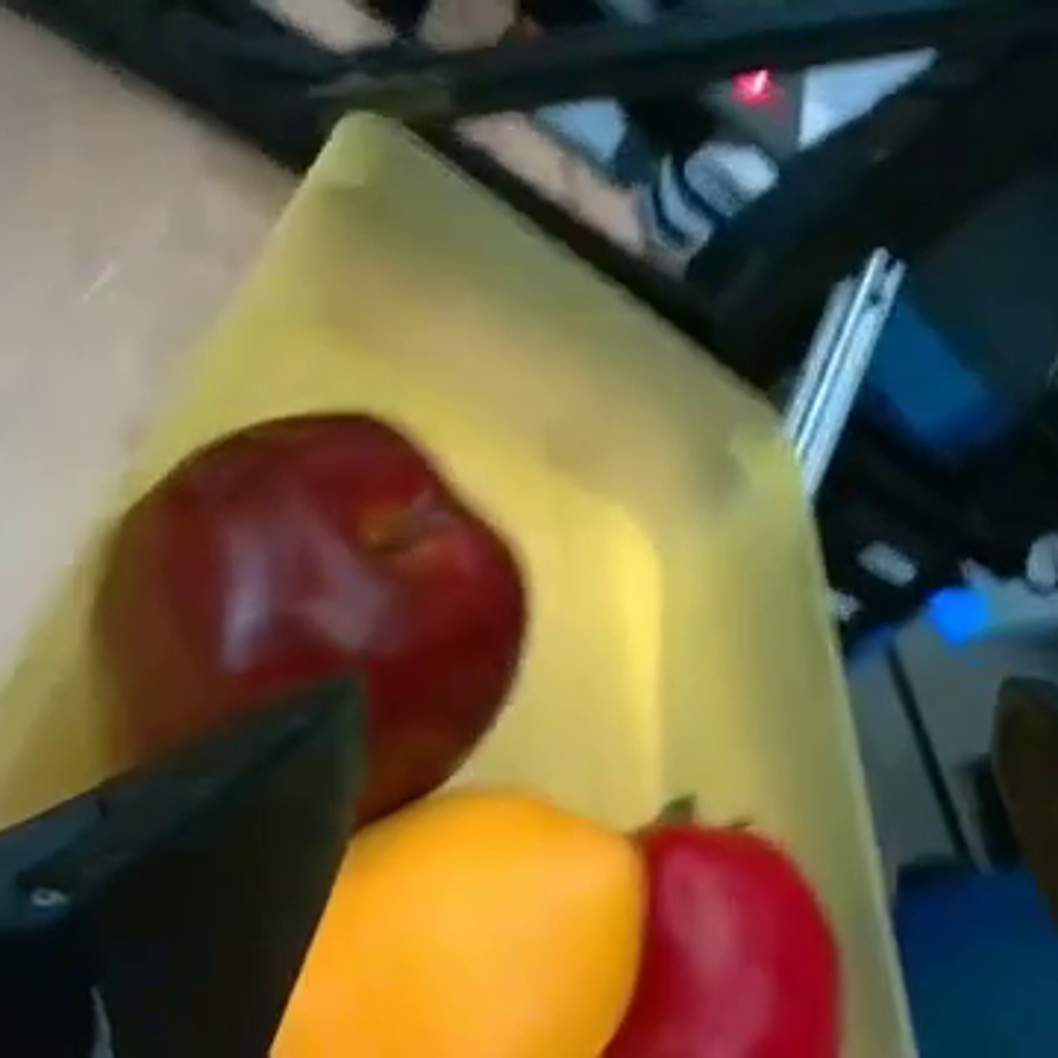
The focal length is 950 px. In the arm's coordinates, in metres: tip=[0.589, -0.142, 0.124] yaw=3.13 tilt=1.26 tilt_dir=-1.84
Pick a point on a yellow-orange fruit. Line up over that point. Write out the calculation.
Yellow-orange fruit: pixel (489, 927)
Going straight down, the gripper lands at: (393, 916)
Error right in the picture ≈ 0.015 m
Error up in the picture ≈ 0.001 m
Picture right, in the arm's axes = (cos(yaw), sin(yaw)) = (cos(3.13), sin(3.13)) = (-1.000, 0.012)
Picture up, in the arm's axes = (-sin(yaw), cos(yaw)) = (-0.012, -1.000)
Move = error right · picture right + error up · picture up = 0.015 · (-1.000, 0.012) + 0.001 · (-0.012, -1.000) = (-0.015, -0.001) m
Target = tip + move = (0.589, -0.142) + (-0.015, -0.001) = (0.574, -0.143) m
Distance to move = √((-0.015)² + (-0.001)²) = 0.015 m
Already lined up (within 0.02 m)? 0.015 < 0.02, so yes
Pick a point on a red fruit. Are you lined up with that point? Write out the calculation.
Red fruit: pixel (736, 941)
Going straight down, the gripper lands at: (393, 916)
Error right in the picture ≈ 0.067 m
Error up in the picture ≈ 0.013 m, after correcting for the viewing angle (in raw pixels, the point is below the landing spot)
Picture right, in the arm's axes = (cos(yaw), sin(yaw)) = (cos(3.13), sin(3.13)) = (-1.000, 0.012)
Picture up, in the arm's axes = (-sin(yaw), cos(yaw)) = (-0.012, -1.000)
Move = error right · picture right + error up · picture up = 0.067 · (-1.000, 0.012) + 0.013 · (-0.012, -1.000) = (-0.067, -0.012) m
Target = tip + move = (0.589, -0.142) + (-0.067, -0.012) = (0.522, -0.154) m
Distance to move = √((-0.067)² + (-0.012)²) = 0.068 m
Lined up (within 0.02 m)? 0.068 ≥ 0.02, so no
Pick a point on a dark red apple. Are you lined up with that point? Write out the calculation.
Dark red apple: pixel (312, 601)
Going straight down, the gripper lands at: (393, 916)
Error right in the picture ≈ -0.031 m
Error up in the picture ≈ 0.036 m
Picture right, in the arm's axes = (cos(yaw), sin(yaw)) = (cos(3.13), sin(3.13)) = (-1.000, 0.012)
Picture up, in the arm's axes = (-sin(yaw), cos(yaw)) = (-0.012, -1.000)
Move = error right · picture right + error up · picture up = -0.031 · (-1.000, 0.012) + 0.036 · (-0.012, -1.000) = (0.031, -0.036) m
Target = tip + move = (0.589, -0.142) + (0.031, -0.036) = (0.620, -0.178) m
Distance to move = √(0.031² + (-0.036)²) = 0.048 m
Lined up (within 0.02 m)? 0.048 ≥ 0.02, so no
